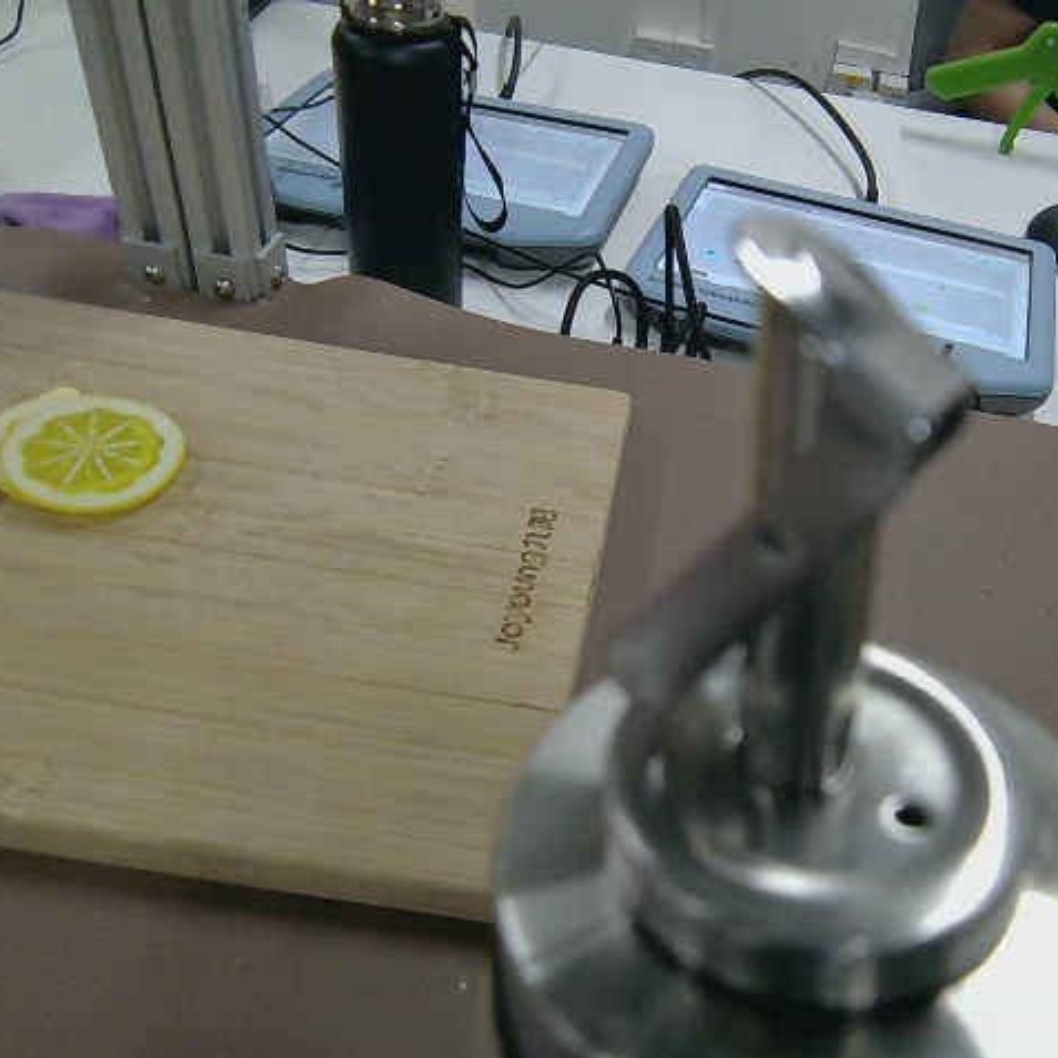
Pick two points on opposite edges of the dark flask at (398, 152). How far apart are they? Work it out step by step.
Actual span ≈ 6.7 cm
Edges: (342, 154), (462, 151)
Span in pixels = √((462 − 342)² + (154 − 151)²) = 120 px
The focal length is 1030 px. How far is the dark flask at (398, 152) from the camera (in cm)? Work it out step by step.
Distance = focal length × actual span ÷ span in pixels = 1030 × 6.7 ÷ 120 = 57.5 cm
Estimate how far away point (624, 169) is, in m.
0.807
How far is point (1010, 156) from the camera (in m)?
1.014
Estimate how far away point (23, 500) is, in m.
0.351
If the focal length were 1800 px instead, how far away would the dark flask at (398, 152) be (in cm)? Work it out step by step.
Distance = focal length × actual span ÷ span in pixels = 1800 × 6.7 ÷ 120 = 100.5 cm
